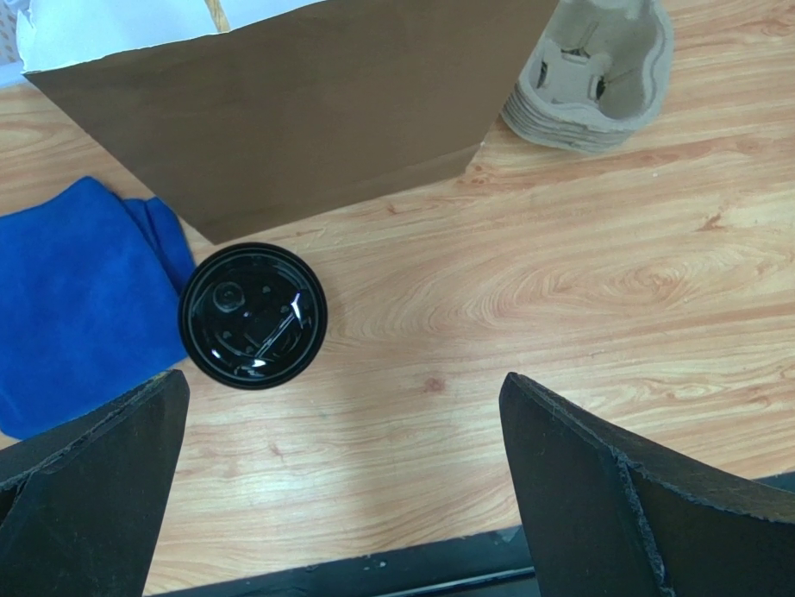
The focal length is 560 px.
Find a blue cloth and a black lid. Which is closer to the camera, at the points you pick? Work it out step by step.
Blue cloth: pixel (52, 285), depth ≈ 39.9 cm
Black lid: pixel (252, 313), depth ≈ 35.5 cm
Depths: 35.5 < 39.9
Closer to the camera: black lid
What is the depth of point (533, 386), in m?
0.132
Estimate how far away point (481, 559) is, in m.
0.427
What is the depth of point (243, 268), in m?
0.355
